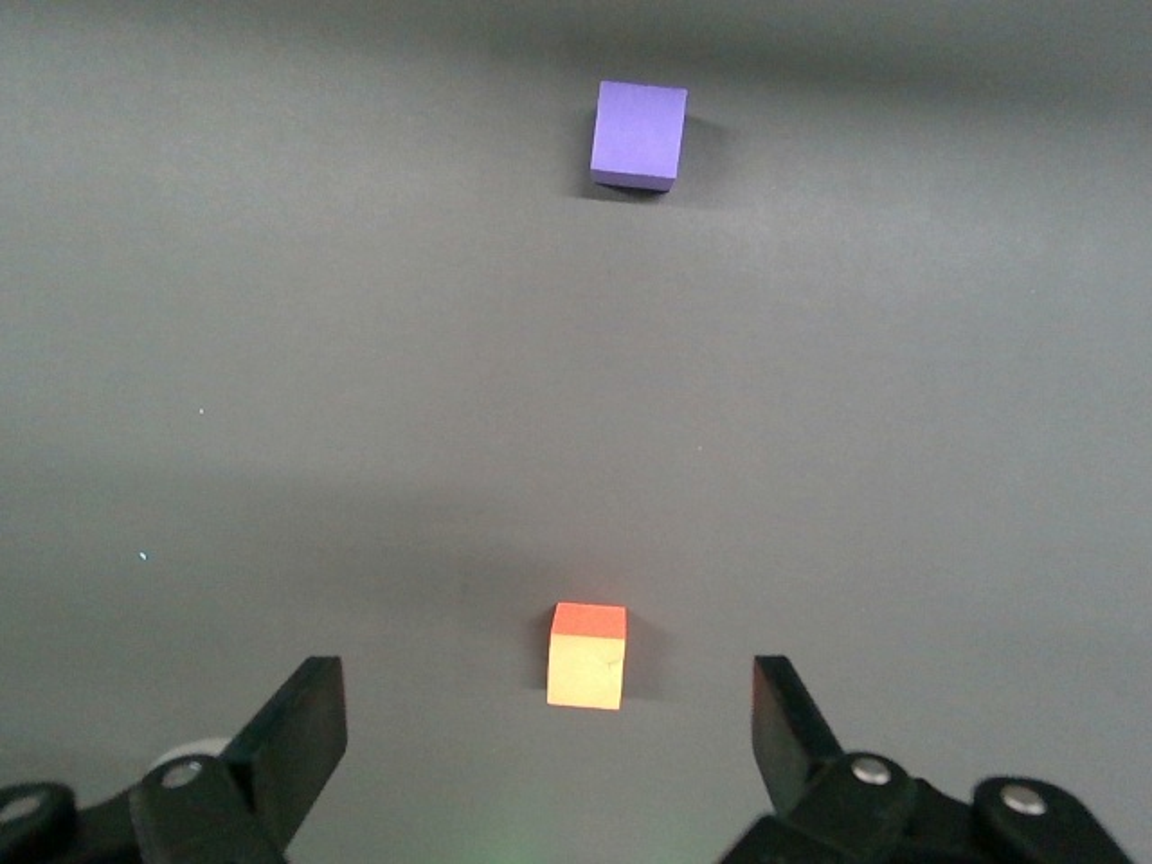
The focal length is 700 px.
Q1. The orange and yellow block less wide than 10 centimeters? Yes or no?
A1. Yes.

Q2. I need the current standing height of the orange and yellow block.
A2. It stands 6.1 centimeters high.

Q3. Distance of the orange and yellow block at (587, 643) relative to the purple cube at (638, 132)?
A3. That's roughly 38.7 centimeters.

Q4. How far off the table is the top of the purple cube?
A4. Its top is 6.3 centimeters up.

